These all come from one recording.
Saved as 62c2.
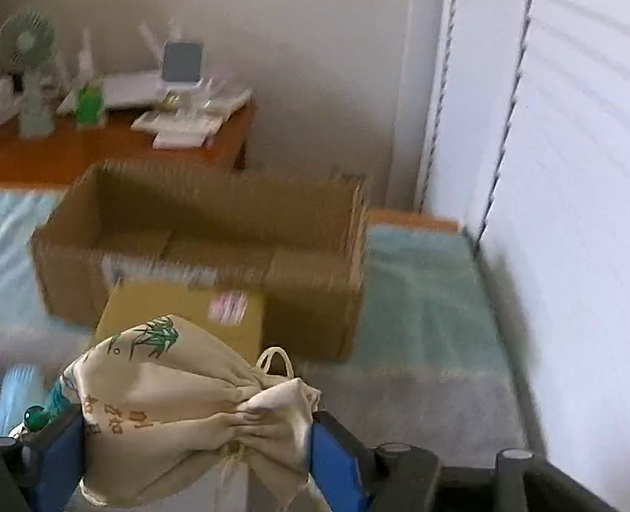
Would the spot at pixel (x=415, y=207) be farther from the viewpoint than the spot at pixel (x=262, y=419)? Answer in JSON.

{"answer": true}

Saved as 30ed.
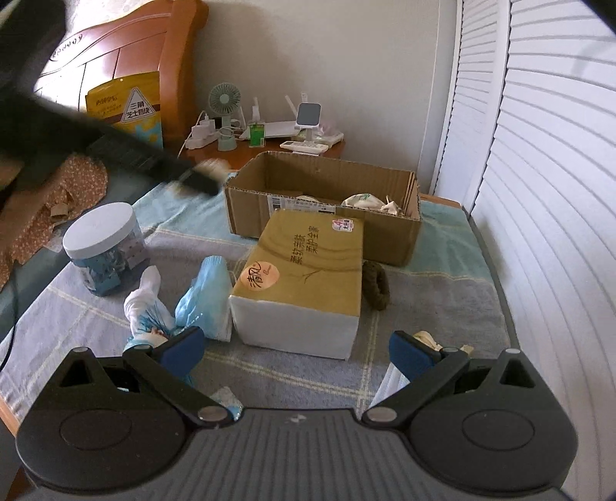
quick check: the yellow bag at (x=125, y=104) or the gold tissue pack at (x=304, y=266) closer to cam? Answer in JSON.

{"answer": "gold tissue pack"}

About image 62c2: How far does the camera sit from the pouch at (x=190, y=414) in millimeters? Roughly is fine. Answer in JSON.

{"answer_mm": 129}

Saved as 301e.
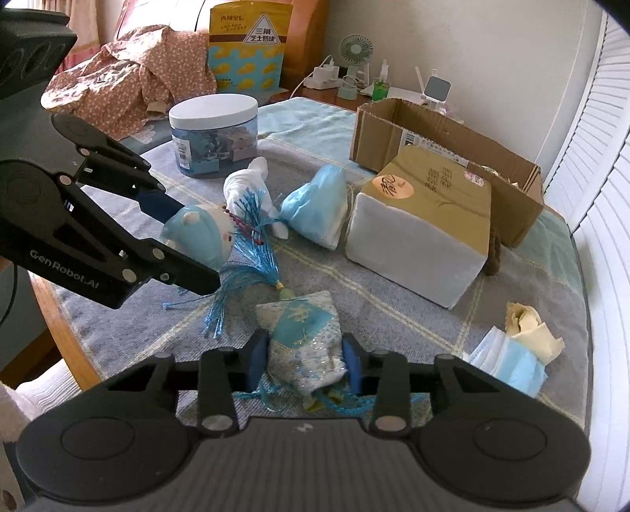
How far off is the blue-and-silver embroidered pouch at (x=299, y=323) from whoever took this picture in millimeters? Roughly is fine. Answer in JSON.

{"answer_mm": 144}

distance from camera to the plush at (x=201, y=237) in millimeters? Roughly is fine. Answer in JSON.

{"answer_mm": 160}

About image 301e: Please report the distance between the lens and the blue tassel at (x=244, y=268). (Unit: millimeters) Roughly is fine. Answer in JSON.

{"answer_mm": 203}

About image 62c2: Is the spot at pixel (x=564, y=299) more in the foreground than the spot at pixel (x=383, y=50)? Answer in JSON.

{"answer": true}

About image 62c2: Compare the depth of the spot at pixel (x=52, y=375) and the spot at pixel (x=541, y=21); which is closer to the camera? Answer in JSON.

{"answer": "spot at pixel (x=52, y=375)"}

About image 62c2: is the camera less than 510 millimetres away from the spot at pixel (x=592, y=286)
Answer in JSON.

{"answer": true}

